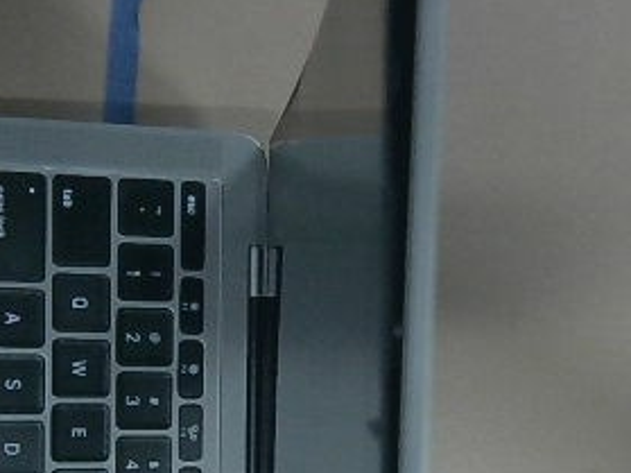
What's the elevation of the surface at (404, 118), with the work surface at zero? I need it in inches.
8.9
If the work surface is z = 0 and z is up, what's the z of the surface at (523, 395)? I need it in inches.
0.0
